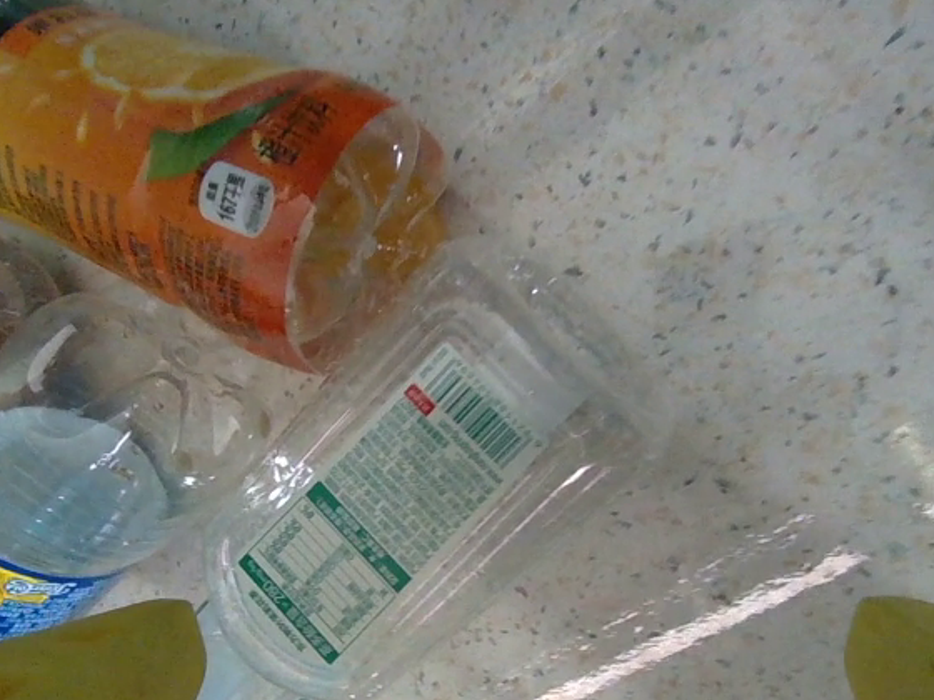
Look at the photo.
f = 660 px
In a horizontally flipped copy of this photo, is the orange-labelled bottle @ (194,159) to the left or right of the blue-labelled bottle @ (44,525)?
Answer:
Left
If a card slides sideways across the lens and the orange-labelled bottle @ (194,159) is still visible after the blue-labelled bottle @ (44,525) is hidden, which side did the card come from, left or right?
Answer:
Left
